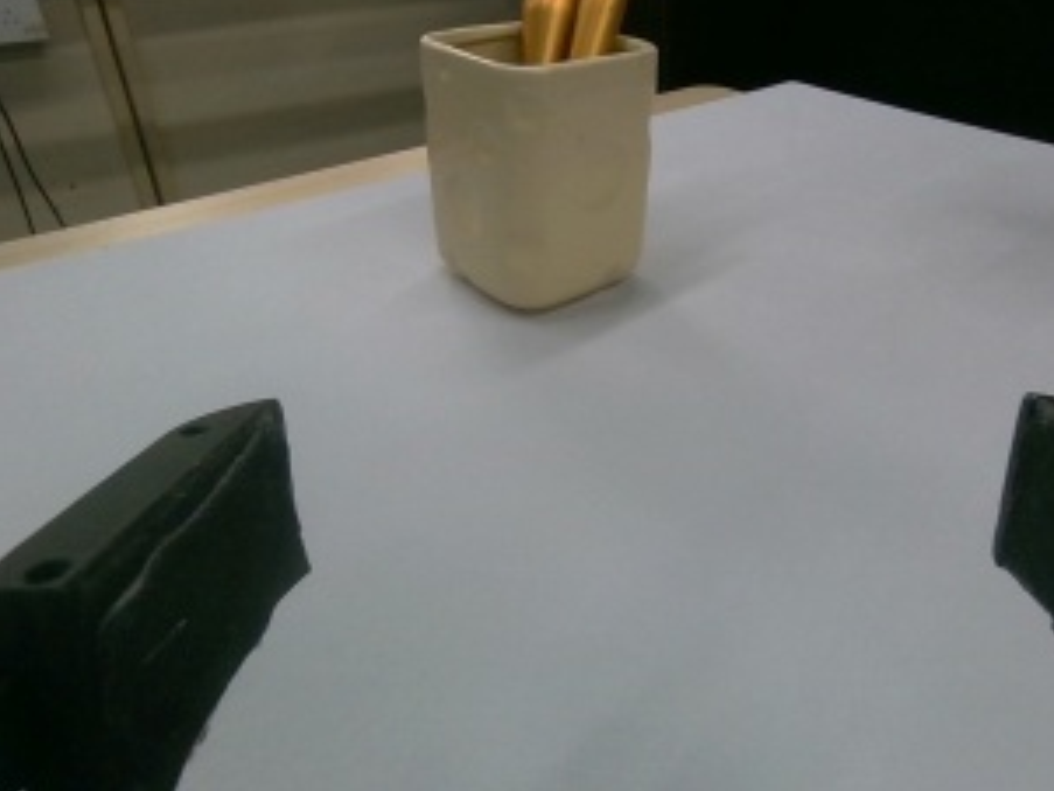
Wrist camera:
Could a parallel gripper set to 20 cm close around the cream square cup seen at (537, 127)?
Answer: yes
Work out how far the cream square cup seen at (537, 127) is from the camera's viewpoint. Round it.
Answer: Around 0.29 m.
